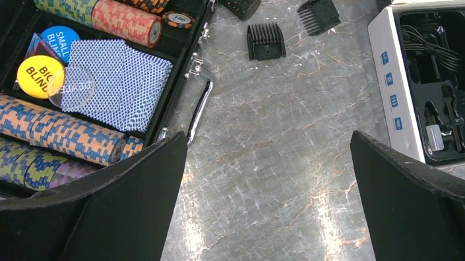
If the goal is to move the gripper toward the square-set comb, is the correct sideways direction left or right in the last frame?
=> right
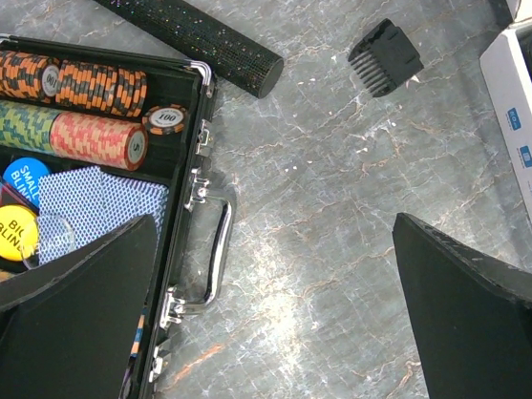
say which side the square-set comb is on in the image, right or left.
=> right
